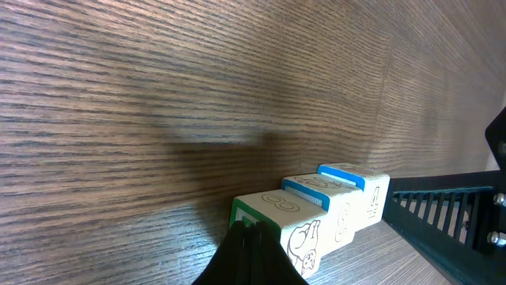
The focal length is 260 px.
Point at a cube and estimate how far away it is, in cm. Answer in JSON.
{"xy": [334, 195], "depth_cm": 11.1}
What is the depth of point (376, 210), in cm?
14.0
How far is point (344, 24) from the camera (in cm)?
14.6
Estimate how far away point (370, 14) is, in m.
0.160
